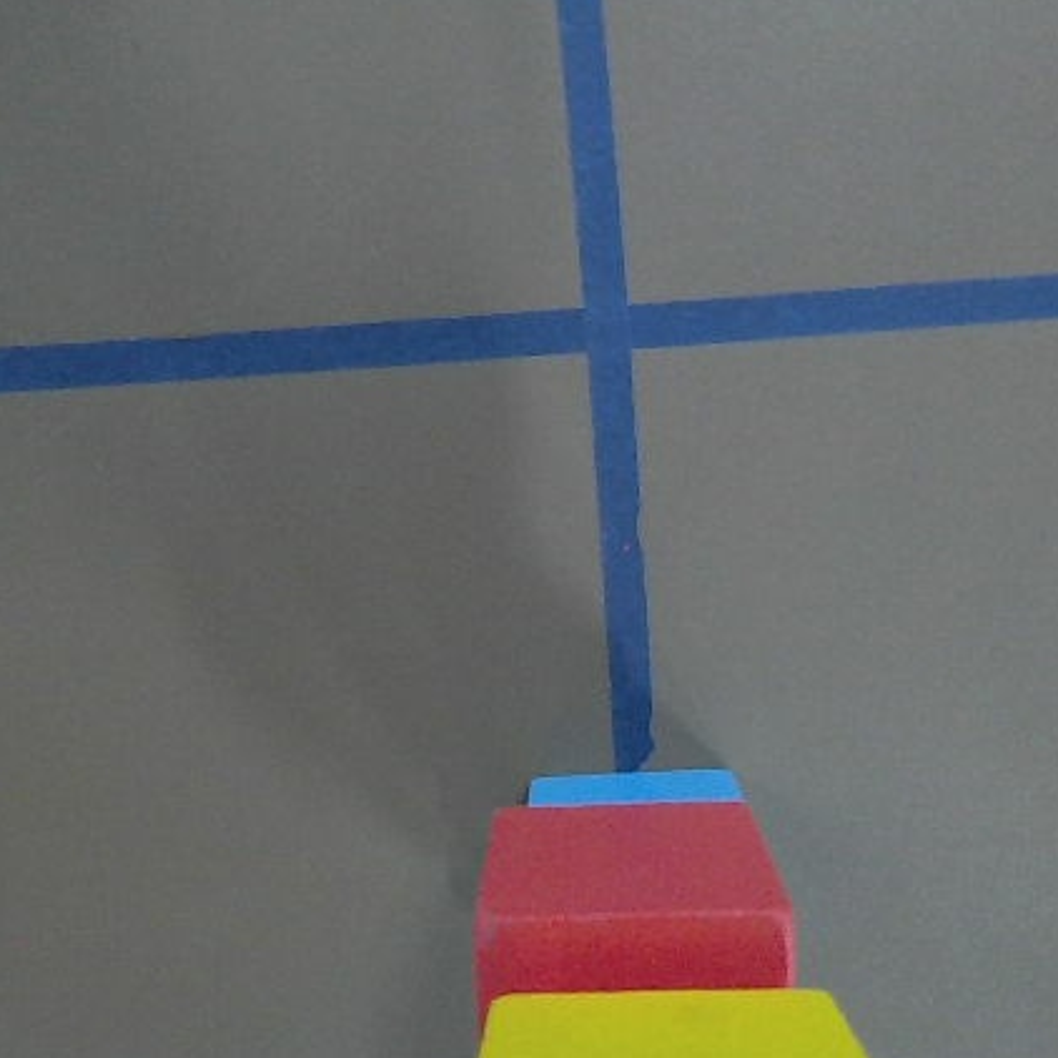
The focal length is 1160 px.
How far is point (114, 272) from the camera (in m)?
0.263
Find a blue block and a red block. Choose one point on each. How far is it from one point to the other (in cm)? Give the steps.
Blue block: at (628, 780), depth ≈ 27.5 cm
Red block: at (605, 898), depth ≈ 19.2 cm
Gap in the image plane ≈ 0.8 cm
Depth gap = 27.5 − 19.2 = 8.3 cm
Distance = √(gap in the image plane² + depth gap²) = √(0.8² + 8.3²) = 8.3 cm
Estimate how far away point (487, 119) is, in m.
0.259
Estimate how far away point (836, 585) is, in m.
0.276
